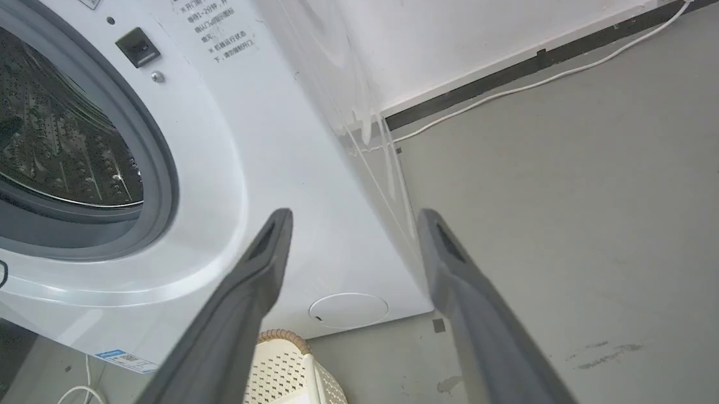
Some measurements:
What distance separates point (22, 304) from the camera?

That's 411 millimetres.

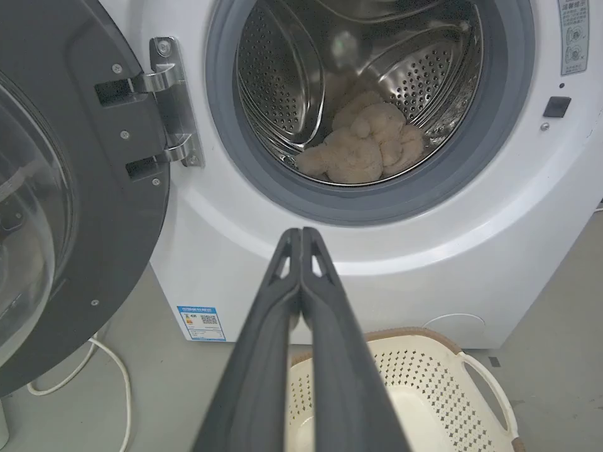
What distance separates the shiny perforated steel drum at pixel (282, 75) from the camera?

That's 657 millimetres.

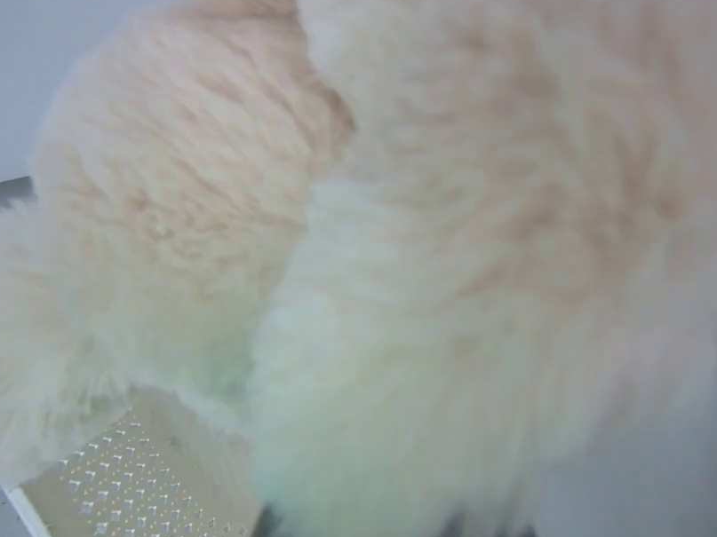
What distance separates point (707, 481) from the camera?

That's 382 millimetres.

